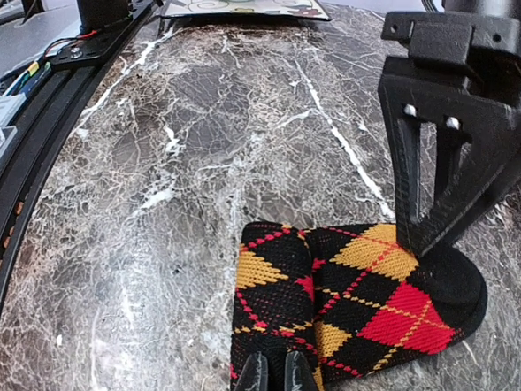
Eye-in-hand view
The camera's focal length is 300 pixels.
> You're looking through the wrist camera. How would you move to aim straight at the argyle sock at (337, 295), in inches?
Right: 1 inch, then up: 0 inches.
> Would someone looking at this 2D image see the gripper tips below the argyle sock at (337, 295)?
Yes.
